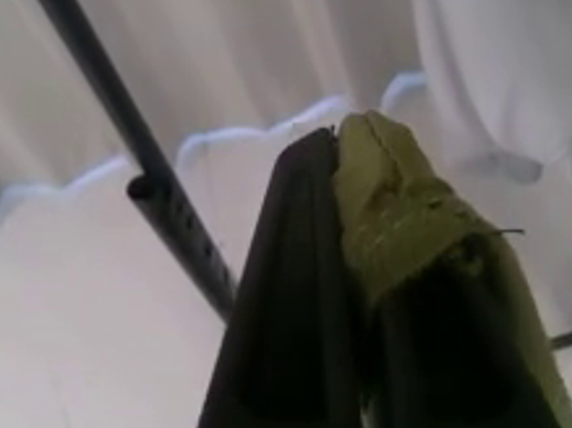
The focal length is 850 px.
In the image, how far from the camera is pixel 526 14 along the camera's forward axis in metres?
0.689

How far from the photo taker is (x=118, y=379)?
1452 mm

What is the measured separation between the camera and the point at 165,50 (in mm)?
1451

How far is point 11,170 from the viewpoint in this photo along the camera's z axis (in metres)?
1.657

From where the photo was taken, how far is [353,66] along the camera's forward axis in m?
1.484

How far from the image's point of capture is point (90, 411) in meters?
1.430

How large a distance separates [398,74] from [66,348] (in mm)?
787

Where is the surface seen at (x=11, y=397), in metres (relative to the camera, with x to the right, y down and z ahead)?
(-0.478, 0.322, 1.479)

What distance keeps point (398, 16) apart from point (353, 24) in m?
0.106

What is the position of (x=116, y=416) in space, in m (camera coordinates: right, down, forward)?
(-0.281, 0.336, 1.412)

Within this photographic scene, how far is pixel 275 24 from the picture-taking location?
1448mm

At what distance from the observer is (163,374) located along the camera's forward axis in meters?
1.434

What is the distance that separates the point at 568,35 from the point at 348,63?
81.5 centimetres

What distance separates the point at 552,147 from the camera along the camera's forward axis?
736 millimetres

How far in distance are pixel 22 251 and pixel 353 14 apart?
31.24 inches

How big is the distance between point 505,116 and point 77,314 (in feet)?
3.295

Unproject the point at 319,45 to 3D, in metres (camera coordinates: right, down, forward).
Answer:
(0.060, -0.294, 1.478)
